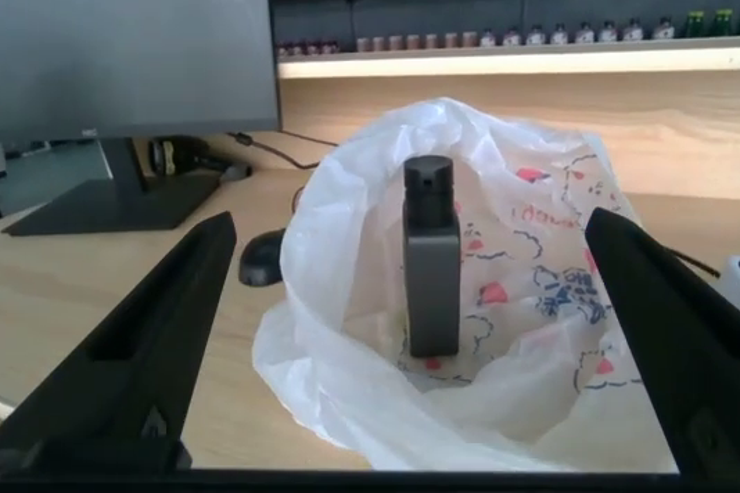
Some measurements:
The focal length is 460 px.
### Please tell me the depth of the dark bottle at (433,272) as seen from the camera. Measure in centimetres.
roughly 28.8 cm

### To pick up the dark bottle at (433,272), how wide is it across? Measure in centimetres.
roughly 3.5 cm

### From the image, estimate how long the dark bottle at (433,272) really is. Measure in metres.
roughly 0.138 m

